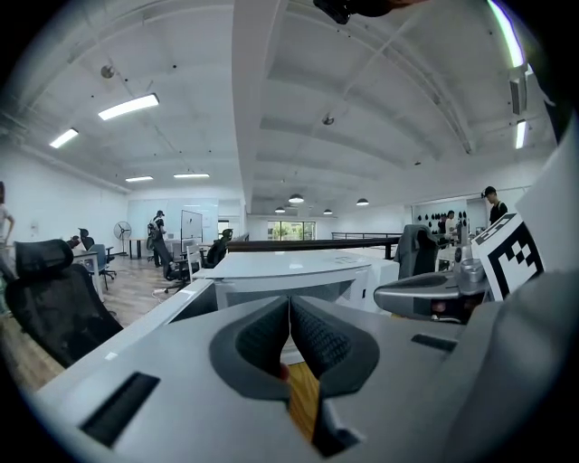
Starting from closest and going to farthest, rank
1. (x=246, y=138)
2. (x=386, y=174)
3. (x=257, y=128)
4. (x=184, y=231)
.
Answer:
(x=246, y=138), (x=257, y=128), (x=184, y=231), (x=386, y=174)

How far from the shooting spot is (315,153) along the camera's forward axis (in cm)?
497.1

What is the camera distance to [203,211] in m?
6.090

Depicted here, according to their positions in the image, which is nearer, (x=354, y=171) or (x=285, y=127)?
(x=285, y=127)

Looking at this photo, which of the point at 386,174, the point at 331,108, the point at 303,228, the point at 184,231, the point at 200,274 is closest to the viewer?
the point at 200,274

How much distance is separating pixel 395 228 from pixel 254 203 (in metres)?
8.390

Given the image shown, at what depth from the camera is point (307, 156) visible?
17.235ft

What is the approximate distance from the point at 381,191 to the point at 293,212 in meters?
5.486

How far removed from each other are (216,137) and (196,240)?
4460 millimetres

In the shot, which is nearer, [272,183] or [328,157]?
[328,157]

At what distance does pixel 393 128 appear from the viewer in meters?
3.062

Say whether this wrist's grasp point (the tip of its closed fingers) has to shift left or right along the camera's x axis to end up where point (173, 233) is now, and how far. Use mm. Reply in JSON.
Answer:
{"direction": "left", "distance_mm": 5531}

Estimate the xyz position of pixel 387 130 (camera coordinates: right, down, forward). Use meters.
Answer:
(3.107, -3.184, 3.222)

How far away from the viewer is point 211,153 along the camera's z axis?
467.6 centimetres

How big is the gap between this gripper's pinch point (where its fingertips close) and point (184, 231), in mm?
6323

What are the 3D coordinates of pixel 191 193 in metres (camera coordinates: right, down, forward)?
(-4.897, -1.873, 5.846)

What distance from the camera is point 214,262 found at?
3.098 m

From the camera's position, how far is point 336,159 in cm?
533.0

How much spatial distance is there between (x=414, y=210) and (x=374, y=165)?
360.9cm

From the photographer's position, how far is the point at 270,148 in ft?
15.374

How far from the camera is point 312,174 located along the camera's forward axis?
648.4 cm

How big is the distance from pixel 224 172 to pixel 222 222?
2.578m

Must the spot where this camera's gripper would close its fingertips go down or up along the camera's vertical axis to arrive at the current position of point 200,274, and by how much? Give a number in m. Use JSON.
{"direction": "down", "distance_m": 0.767}

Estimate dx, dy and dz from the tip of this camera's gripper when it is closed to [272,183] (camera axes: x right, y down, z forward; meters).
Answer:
(-0.963, -2.723, 7.306)

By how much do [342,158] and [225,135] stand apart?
15.102 ft

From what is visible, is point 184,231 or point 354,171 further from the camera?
point 354,171

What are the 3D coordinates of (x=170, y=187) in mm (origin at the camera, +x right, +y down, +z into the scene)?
(-5893, -2130, 5353)
